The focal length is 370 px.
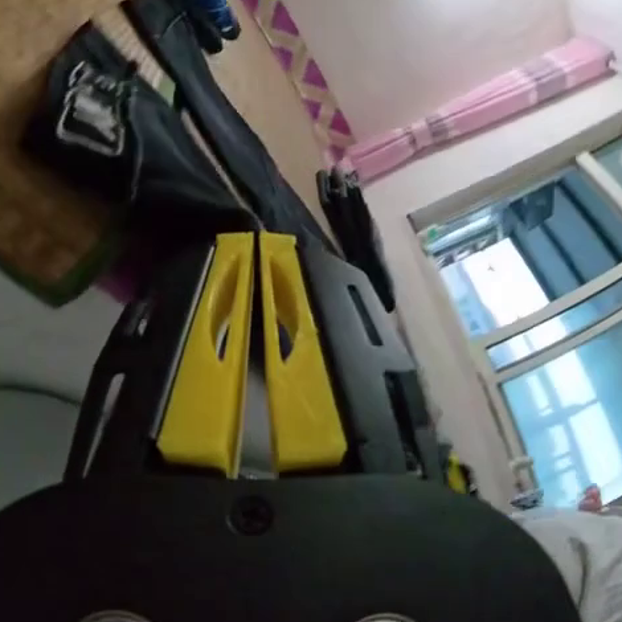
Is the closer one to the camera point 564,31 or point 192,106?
point 192,106

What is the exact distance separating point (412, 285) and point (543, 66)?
6.077 feet

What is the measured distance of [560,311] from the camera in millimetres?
1675

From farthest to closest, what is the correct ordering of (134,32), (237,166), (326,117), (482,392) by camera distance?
(326,117) → (482,392) → (237,166) → (134,32)

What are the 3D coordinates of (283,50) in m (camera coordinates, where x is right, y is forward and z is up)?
(-0.131, 1.842, 1.522)

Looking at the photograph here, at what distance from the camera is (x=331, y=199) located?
0.937m

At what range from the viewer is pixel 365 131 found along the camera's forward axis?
2.419m

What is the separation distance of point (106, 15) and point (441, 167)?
231.3cm

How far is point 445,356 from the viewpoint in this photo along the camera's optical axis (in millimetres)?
1736

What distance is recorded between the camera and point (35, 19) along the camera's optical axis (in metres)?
0.134

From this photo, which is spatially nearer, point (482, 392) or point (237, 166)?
point (237, 166)

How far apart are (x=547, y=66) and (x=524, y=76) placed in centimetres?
19.8

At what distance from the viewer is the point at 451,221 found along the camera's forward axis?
2.174 metres

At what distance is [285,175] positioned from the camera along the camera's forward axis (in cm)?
66.7

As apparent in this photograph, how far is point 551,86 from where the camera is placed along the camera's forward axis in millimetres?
1951

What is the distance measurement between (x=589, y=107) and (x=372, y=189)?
163.9 centimetres

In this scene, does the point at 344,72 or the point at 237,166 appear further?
the point at 344,72

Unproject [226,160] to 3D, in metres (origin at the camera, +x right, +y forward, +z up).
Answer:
(-0.094, 0.388, 0.167)

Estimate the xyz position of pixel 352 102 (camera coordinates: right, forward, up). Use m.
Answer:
(0.310, 2.223, 1.366)

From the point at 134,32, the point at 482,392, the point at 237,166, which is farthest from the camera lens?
the point at 482,392

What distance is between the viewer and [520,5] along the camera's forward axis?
1737 millimetres

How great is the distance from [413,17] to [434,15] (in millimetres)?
150

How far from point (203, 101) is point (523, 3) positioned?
107.99 inches
